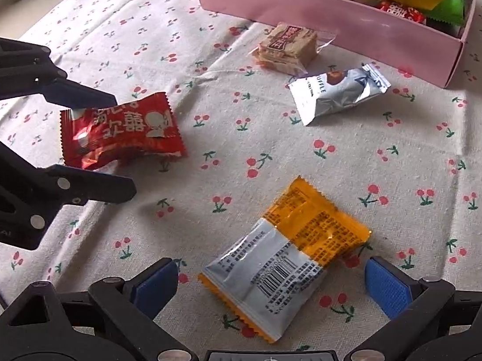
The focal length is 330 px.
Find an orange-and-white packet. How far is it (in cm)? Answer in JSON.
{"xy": [272, 271], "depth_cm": 14.7}
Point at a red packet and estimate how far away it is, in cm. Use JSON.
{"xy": [98, 138], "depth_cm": 17.8}
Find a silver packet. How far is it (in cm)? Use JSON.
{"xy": [333, 92], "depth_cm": 20.3}
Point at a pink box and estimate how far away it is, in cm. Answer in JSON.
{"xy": [404, 44], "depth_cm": 21.4}
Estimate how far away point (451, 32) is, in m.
0.260
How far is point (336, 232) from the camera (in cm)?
15.5
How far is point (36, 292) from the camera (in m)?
0.071
